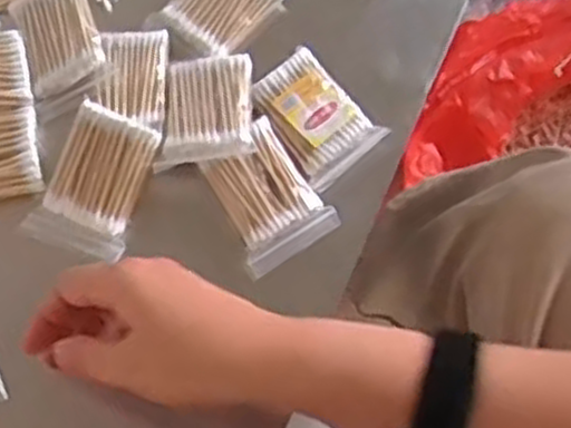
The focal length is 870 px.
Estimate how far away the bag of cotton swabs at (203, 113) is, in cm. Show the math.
Opposite edges: (201, 58), (201, 162)
Actual span ≈ 6.9 cm
Span in the image = 162 − 58 = 104 px
Distance = focal length × actual span ÷ span in the image = 870 × 6.9 ÷ 104 = 57.7 cm
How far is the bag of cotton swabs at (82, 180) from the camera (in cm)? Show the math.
Opposite edges: (125, 116), (64, 247)
Actual span ≈ 9.2 cm
Span in the image = √((125 − 64)² + (247 − 116)²) = 145 px
Distance = focal length × actual span ÷ span in the image = 870 × 9.2 ÷ 145 = 55.2 cm
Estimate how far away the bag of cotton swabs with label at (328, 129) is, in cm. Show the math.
Opposite edges: (272, 69), (354, 164)
Actual span ≈ 8.5 cm
Span in the image = √((354 − 272)² + (164 − 69)²) = 125 px
Distance = focal length × actual span ÷ span in the image = 870 × 8.5 ÷ 125 = 59.2 cm
